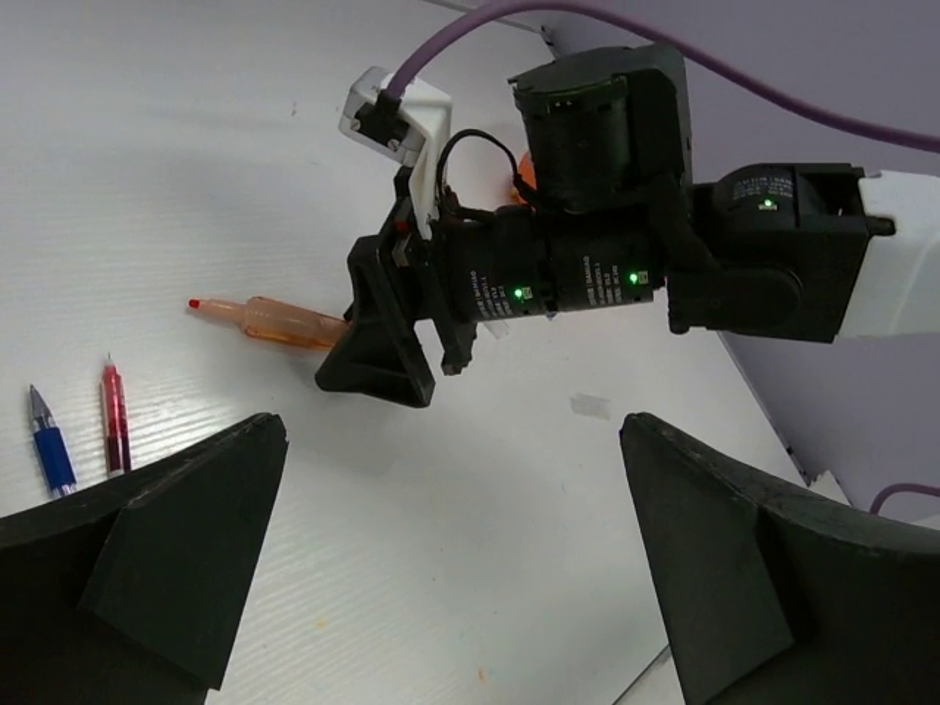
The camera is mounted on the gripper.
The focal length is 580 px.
**Align with the red pen located at (112, 388): left or right?**
left

**Give me the range from the camera to the red pen located at (112, 388). [inches]**
11.6 inches

**How much more must the gripper move forward for its fingers to be level with the blue pen located at (53, 456)? [inches]**
2.1 inches

**Does the blue pen located at (53, 456) lie on the left-hand or right-hand side of the gripper?**
left

